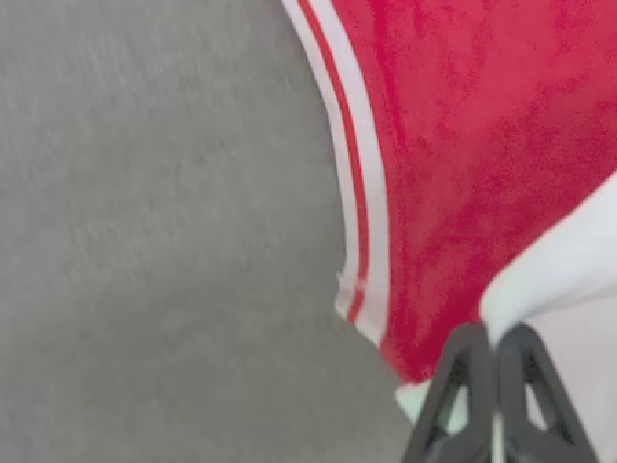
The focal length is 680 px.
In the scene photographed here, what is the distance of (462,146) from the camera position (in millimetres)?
235

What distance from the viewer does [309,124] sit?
0.274 m

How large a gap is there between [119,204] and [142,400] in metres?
0.076

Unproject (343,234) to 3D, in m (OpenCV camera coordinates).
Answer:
(0.013, 0.001, 0.260)

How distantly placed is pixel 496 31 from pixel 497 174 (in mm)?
53

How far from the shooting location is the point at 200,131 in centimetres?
28.8

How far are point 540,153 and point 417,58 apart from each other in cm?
5.7

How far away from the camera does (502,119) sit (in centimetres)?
23.0

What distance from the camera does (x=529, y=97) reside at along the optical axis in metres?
0.228

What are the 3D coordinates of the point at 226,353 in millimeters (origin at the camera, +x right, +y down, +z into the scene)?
(-29, 45, 266)

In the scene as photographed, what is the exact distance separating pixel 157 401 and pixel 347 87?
0.441 feet

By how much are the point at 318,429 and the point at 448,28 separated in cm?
15.2

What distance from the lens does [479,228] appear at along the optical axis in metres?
0.229

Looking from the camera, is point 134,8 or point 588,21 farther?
point 134,8

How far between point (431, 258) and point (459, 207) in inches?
0.80

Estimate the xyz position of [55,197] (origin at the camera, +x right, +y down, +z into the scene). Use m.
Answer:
(-0.097, -0.013, 0.303)

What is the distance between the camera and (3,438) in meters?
0.289

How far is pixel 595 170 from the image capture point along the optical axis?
217 mm

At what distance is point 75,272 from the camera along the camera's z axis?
0.293 m

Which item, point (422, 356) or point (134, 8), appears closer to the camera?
point (422, 356)
